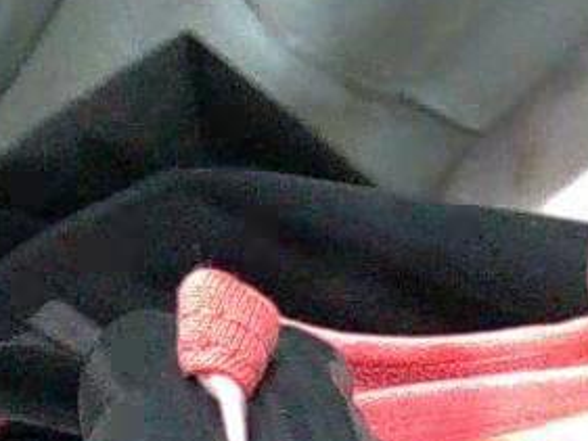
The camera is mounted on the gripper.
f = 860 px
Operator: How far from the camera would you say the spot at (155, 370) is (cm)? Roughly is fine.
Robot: I'd say 7 centimetres.
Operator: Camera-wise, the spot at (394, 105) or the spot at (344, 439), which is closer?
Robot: The closer one is the spot at (344, 439).
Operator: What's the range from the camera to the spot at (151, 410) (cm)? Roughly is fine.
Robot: Roughly 7 centimetres.
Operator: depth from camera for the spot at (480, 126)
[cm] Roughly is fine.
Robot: It's about 96 centimetres away.
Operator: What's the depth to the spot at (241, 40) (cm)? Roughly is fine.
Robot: 78 centimetres, roughly.
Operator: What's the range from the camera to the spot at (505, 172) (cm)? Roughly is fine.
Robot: The spot at (505, 172) sits about 103 centimetres away.
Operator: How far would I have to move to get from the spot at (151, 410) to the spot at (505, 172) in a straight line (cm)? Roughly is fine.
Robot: Just about 99 centimetres.
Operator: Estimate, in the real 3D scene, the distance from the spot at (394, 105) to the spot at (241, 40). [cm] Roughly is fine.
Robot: I'd say 17 centimetres.
